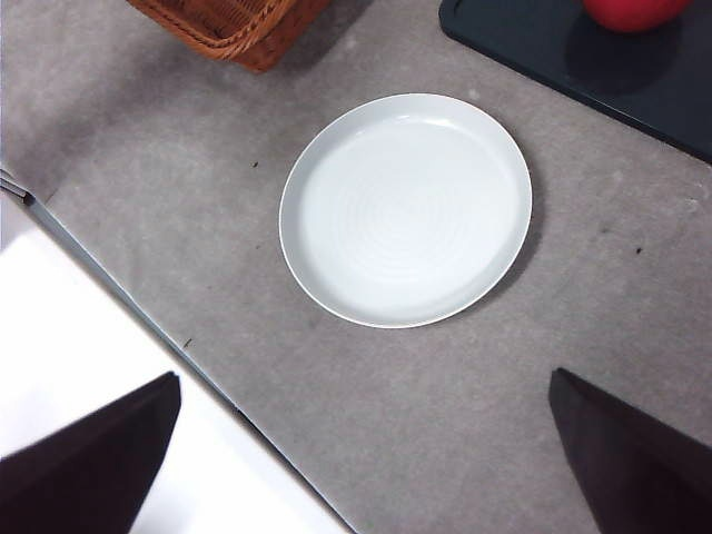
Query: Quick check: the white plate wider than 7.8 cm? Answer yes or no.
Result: Yes.
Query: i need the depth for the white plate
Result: 37.6 cm, roughly.
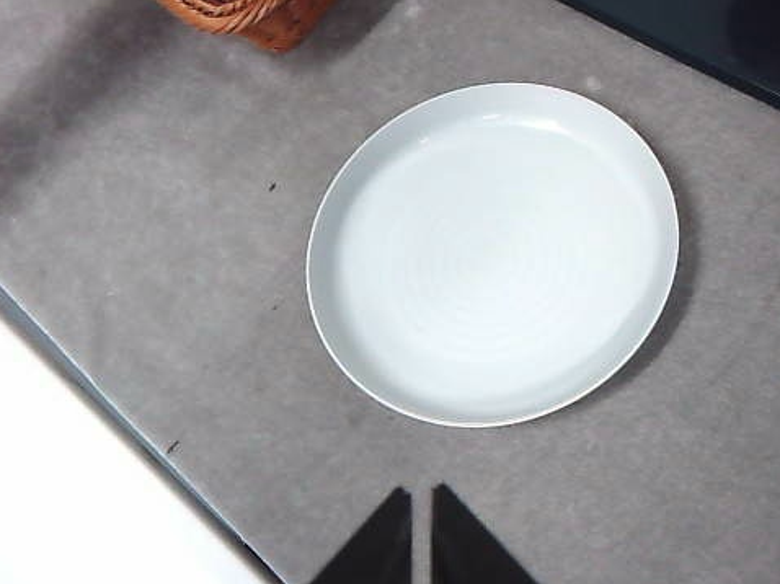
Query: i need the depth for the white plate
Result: 37.6 cm, roughly.
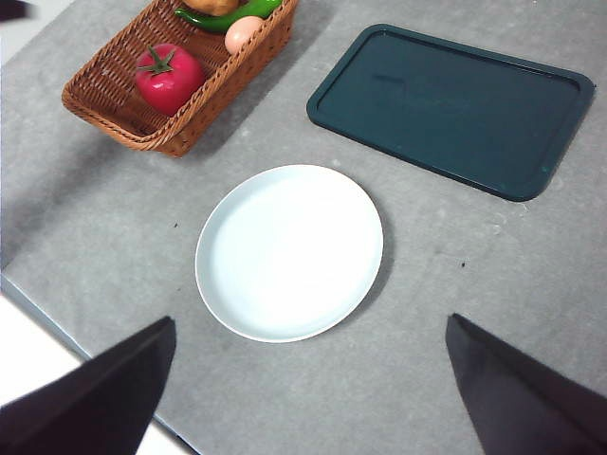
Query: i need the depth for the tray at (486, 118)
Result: 43.6 cm, roughly.
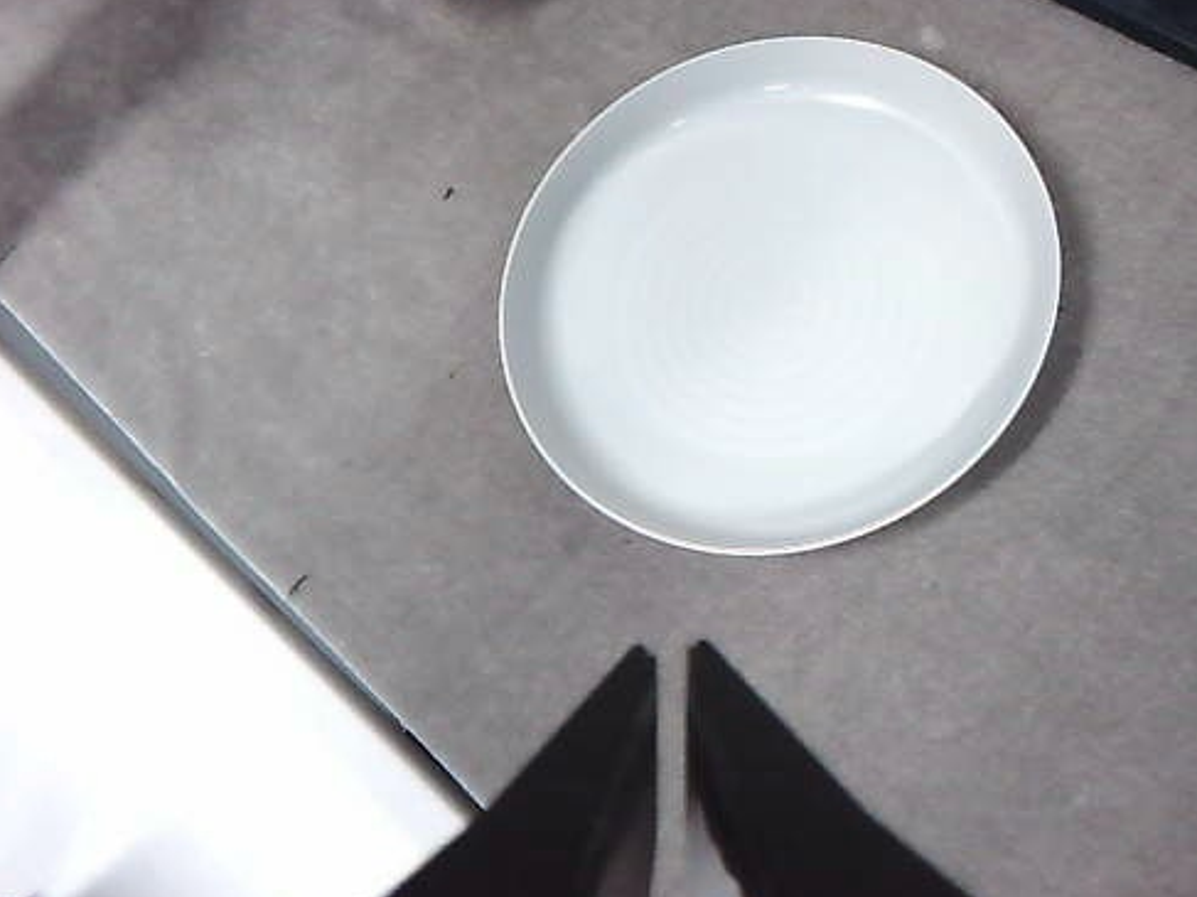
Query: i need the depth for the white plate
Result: 37.7 cm, roughly.
